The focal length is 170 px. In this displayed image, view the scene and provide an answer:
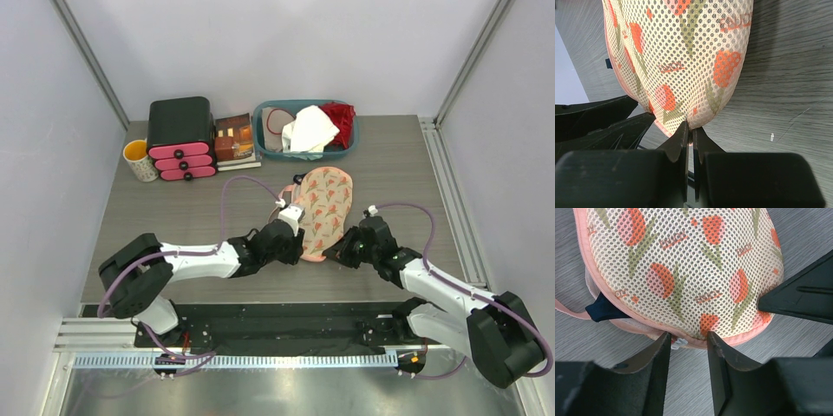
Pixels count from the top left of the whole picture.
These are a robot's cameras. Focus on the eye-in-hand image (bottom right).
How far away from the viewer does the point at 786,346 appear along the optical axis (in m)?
0.227

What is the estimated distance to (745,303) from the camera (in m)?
0.154

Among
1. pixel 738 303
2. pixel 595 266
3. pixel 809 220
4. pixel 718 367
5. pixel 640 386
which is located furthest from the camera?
pixel 809 220

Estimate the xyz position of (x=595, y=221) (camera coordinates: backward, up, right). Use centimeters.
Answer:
(-12.5, 6.8, -7.4)

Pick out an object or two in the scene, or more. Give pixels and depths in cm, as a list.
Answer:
- bra [603, 311]: 12.4 cm

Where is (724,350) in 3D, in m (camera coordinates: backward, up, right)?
(-0.097, -0.021, 0.017)

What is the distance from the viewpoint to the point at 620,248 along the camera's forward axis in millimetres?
127

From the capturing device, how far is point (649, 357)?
8.7cm

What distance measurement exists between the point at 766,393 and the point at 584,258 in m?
0.143

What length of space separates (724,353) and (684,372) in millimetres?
114

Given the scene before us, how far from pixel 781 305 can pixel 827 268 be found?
0.137 feet

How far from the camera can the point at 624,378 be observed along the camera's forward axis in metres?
0.046

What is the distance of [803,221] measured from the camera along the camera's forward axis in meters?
0.234

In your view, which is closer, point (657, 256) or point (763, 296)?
point (657, 256)

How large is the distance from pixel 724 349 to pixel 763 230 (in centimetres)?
12.5

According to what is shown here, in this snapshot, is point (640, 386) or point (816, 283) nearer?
point (640, 386)

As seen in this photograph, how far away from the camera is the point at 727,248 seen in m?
0.143

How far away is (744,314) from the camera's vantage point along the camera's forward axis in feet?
0.507
